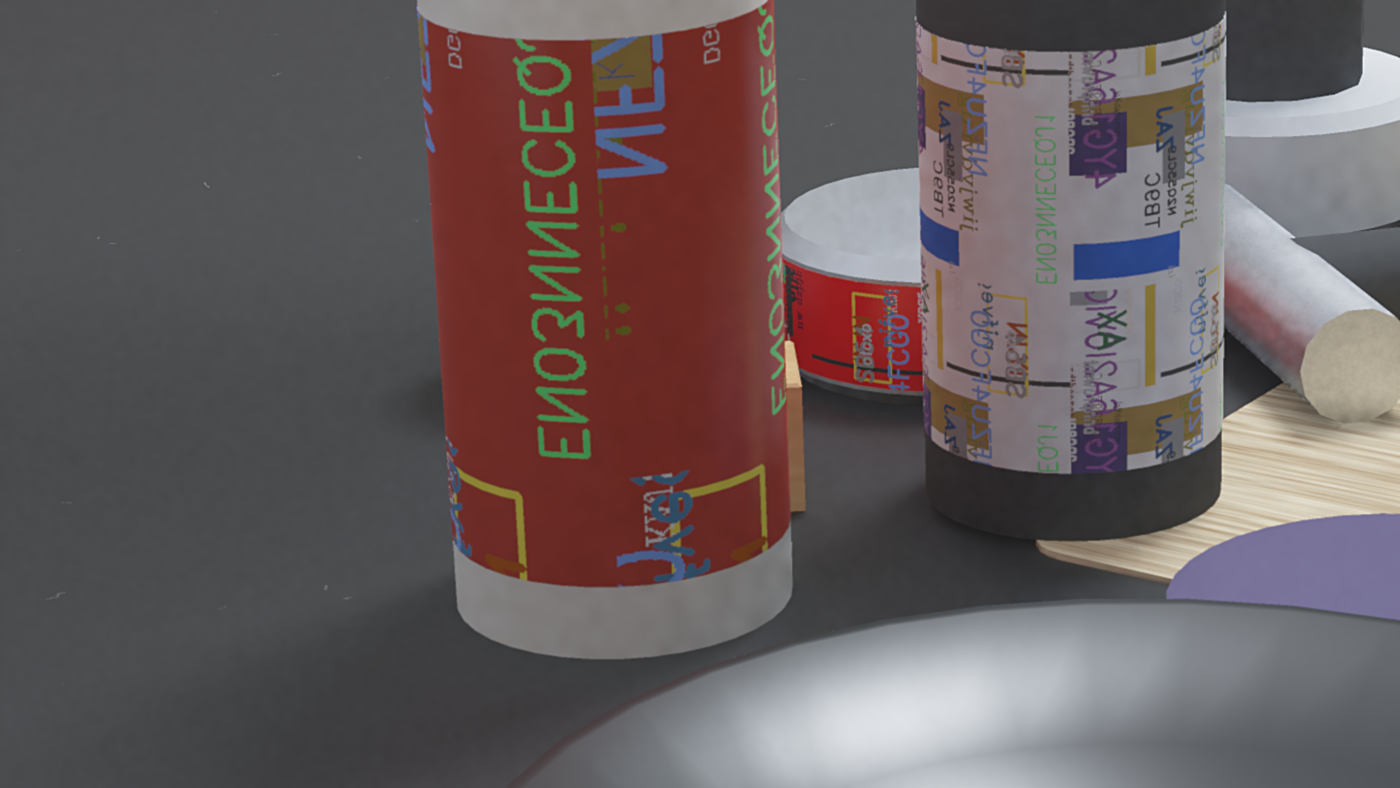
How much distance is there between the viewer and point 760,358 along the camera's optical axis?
0.71 m

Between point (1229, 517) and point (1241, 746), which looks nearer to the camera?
point (1241, 746)

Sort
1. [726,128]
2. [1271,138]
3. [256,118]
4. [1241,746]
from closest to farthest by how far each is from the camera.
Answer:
1. [1241,746]
2. [726,128]
3. [1271,138]
4. [256,118]

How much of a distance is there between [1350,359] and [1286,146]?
13.2 cm

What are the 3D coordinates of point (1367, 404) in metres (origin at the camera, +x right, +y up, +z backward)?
(0.148, -0.002, -0.814)

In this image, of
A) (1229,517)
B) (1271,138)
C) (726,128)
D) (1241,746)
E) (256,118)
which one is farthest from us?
(256,118)

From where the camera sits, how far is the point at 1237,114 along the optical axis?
3.068ft

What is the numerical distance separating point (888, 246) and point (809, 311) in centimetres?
2.4

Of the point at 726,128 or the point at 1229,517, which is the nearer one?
the point at 726,128

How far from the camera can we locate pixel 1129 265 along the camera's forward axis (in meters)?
0.74

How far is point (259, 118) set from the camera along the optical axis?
3.630ft

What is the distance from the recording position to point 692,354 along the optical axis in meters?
0.69

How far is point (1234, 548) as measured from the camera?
0.74m

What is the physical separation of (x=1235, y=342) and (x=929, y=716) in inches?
10.06

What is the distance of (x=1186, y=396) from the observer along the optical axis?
0.75m

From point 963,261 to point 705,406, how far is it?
7.6 cm

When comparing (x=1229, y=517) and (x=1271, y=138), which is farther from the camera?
(x=1271, y=138)

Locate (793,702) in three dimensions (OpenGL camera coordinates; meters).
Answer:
(0.016, -0.054, -0.640)

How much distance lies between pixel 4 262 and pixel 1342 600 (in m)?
0.41

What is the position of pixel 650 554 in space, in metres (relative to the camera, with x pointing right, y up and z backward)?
(-0.009, -0.031, -0.704)

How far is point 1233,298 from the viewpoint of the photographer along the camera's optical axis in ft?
2.79

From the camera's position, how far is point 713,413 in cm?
70.1

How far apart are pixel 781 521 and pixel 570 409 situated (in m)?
0.06
